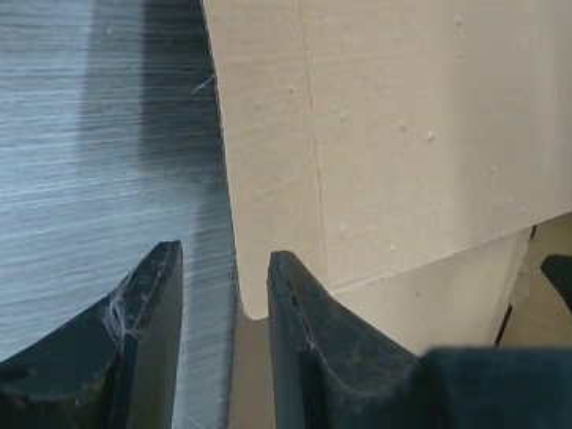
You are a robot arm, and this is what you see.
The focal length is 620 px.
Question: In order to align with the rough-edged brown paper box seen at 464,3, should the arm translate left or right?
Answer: right

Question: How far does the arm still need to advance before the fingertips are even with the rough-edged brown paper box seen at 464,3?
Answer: around 15.5 centimetres

